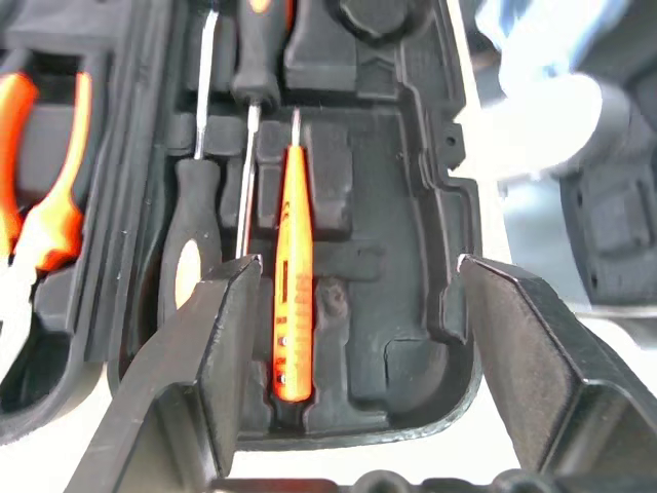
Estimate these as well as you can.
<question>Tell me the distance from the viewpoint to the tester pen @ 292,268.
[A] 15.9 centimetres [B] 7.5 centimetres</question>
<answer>[A] 15.9 centimetres</answer>
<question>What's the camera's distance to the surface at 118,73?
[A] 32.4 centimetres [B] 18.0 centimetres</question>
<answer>[B] 18.0 centimetres</answer>
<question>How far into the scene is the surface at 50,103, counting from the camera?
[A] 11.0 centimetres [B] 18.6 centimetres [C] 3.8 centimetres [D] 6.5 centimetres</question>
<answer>[B] 18.6 centimetres</answer>
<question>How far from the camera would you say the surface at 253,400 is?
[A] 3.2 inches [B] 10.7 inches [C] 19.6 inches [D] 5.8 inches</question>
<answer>[D] 5.8 inches</answer>
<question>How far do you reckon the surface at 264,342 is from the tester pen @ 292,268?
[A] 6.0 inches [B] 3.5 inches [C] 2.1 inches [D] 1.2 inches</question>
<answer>[D] 1.2 inches</answer>
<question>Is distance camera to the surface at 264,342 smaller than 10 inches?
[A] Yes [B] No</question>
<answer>[A] Yes</answer>
